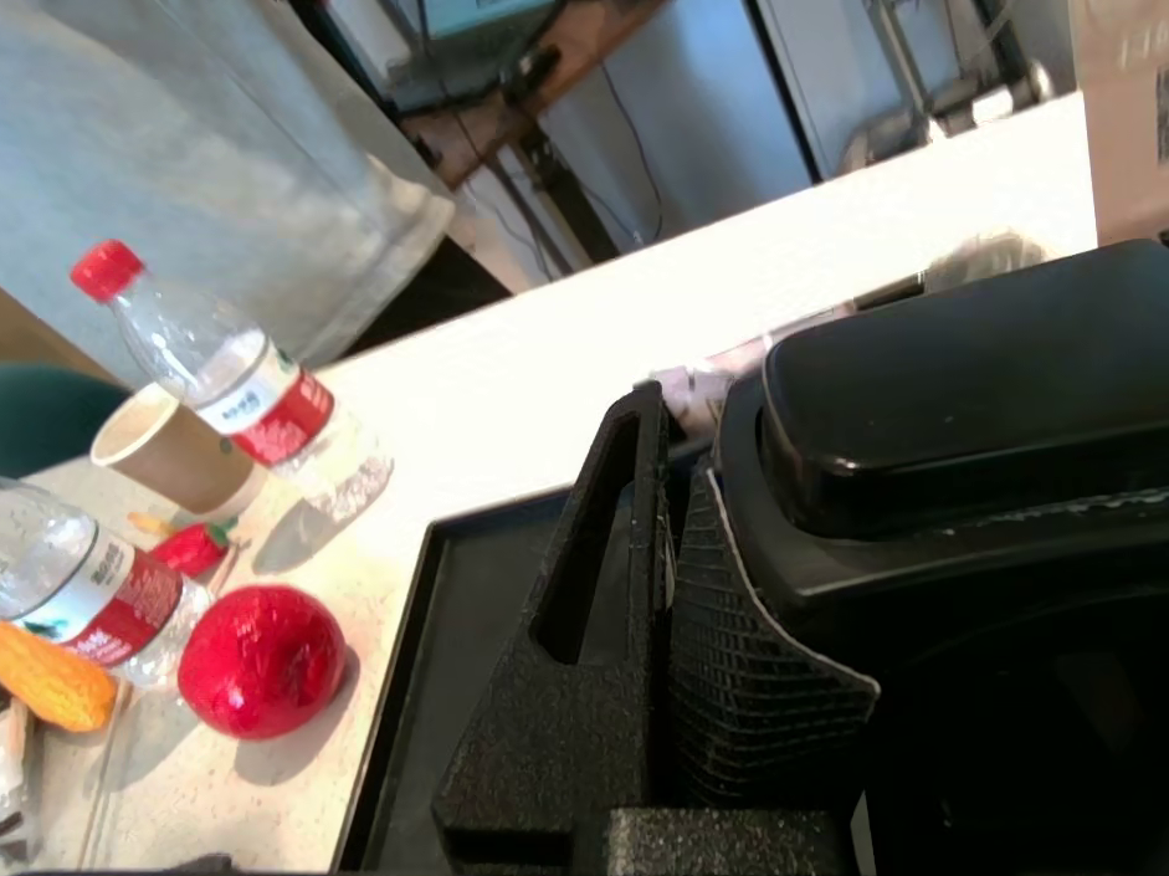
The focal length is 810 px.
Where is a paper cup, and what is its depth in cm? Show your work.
Position in the image: (159, 449)
Opposite edges: (112, 416), (252, 505)
Size in pixels = sqrt((252 - 112)^2 + (505 - 416)^2) = 166 px
Physical size: about 11.8 cm
Distance from the camera = focal length * physical size / size in pixels = 810 * 11.8 / 166 = 57.6 cm
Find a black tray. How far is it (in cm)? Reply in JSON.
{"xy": [462, 598], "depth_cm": 44.2}
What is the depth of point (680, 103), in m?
1.647
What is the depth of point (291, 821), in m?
0.403
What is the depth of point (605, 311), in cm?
55.5
